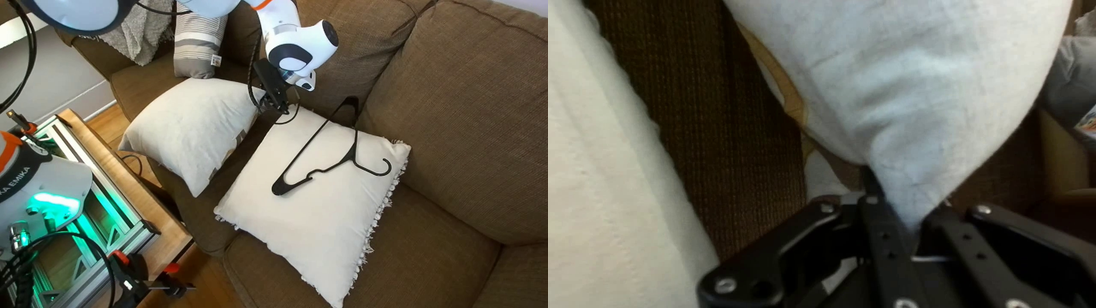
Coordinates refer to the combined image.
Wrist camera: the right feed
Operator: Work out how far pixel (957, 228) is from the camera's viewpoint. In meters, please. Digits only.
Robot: 0.101
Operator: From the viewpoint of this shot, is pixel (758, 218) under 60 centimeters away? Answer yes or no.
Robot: Yes
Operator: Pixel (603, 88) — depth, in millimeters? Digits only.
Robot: 128
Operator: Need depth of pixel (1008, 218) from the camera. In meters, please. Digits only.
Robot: 0.114
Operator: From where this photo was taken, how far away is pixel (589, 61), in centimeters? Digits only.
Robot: 12.7
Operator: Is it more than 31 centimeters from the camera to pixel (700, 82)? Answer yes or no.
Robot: No
